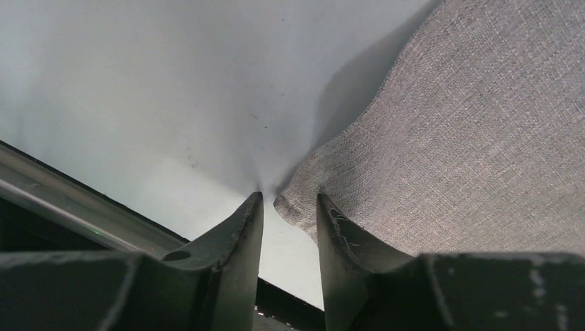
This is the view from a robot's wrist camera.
Find the distance between pixel (557, 193) and the camera. Report lengths in inches. Reply in plain English.
Pixel (557, 193) appears at a camera distance of 6.0 inches.
Checking: how far is pixel (30, 186) from my camera right now? Report lengths in inches. Reply in plain English.
Pixel (30, 186) is at a depth of 5.8 inches.
Is pixel (443, 52) located more distant from the camera compared to pixel (97, 195)? Reply YES or NO.
NO
Would you say pixel (506, 206) or pixel (293, 129) is farther from the camera? Reply in plain English.
Of pixel (506, 206) and pixel (293, 129), the more remote from the camera is pixel (506, 206).
Quick one: depth of pixel (502, 155)? Report lengths in inches. Reply in plain English.
From the lens, pixel (502, 155) is about 5.5 inches away.
